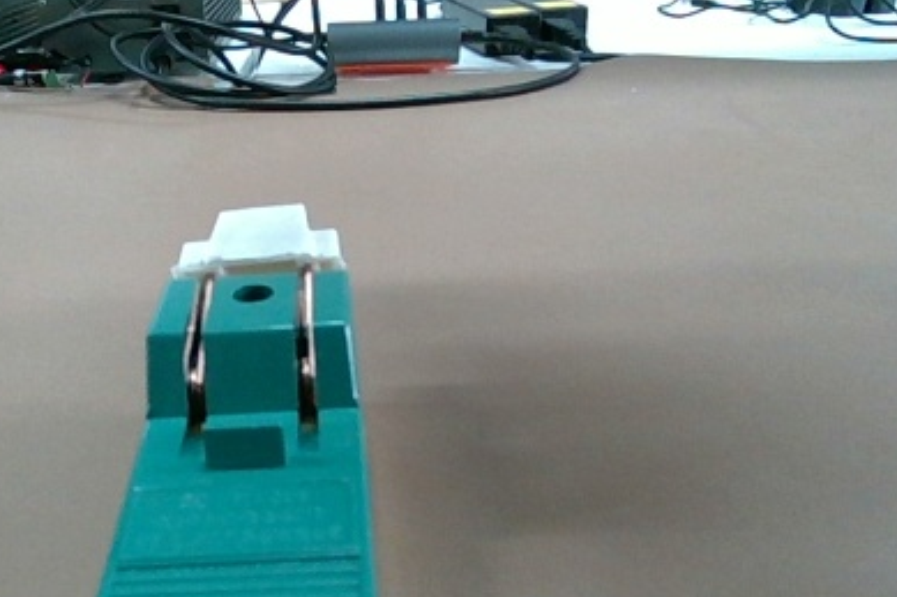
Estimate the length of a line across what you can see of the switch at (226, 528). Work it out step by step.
True size ≈ 4.3 cm
Edges: (114, 537), (372, 518)
Size in pixels = √((372 − 114)² + (537 − 518)²) = 259 px
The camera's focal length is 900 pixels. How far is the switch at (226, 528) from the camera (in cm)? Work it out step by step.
Distance = focal length × true size ÷ size in pixels = 900 × 4.3 ÷ 259 = 14.9 cm
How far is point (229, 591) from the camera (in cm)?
13.7
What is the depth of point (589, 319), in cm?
27.5
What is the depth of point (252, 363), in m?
0.17
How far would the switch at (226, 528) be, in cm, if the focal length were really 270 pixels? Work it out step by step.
Distance = focal length × true size ÷ size in pixels = 270 × 4.3 ÷ 259 = 4.5 cm
